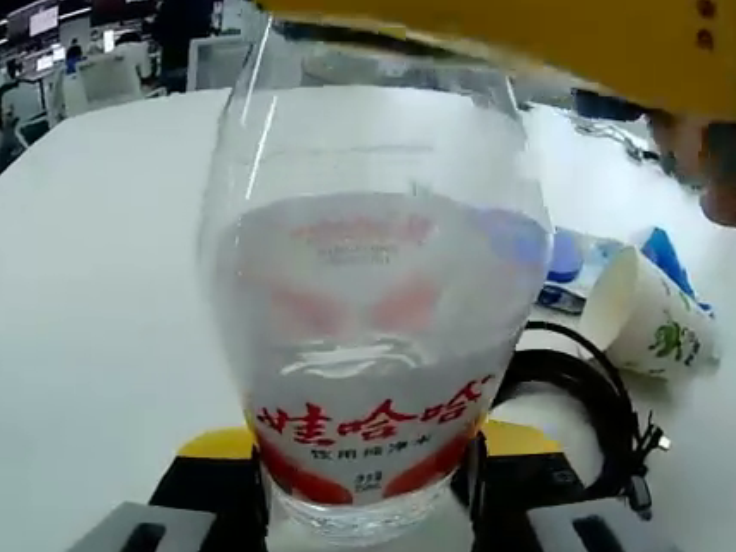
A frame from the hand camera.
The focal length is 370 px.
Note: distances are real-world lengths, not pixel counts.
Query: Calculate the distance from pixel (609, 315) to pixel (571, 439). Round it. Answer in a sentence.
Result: The Euclidean distance from pixel (609, 315) to pixel (571, 439) measures 8 centimetres.
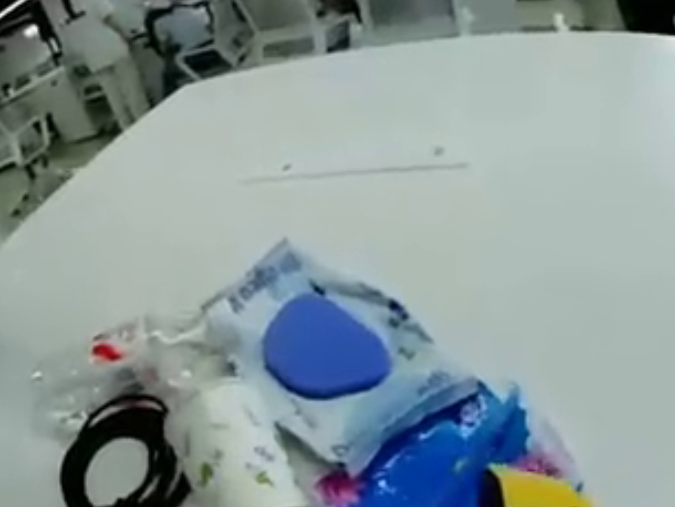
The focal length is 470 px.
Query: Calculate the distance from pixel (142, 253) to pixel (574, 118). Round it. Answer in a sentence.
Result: The Euclidean distance from pixel (142, 253) to pixel (574, 118) measures 59 centimetres.
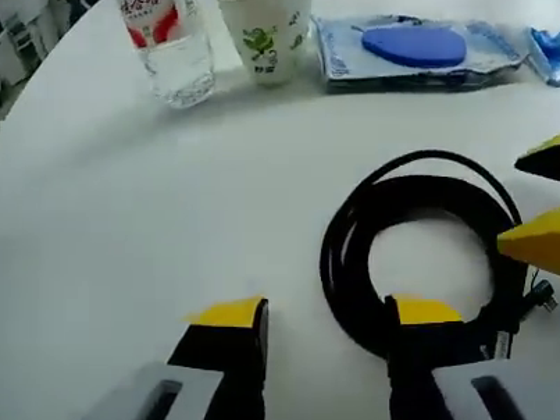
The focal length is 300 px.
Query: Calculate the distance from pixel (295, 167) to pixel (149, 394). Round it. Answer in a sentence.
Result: The Euclidean distance from pixel (295, 167) to pixel (149, 394) measures 15 centimetres.
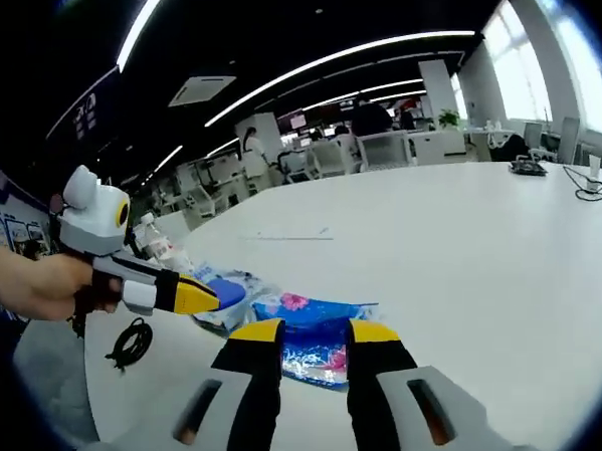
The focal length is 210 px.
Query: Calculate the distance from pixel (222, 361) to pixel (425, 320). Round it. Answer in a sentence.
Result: The Euclidean distance from pixel (222, 361) to pixel (425, 320) measures 20 centimetres.
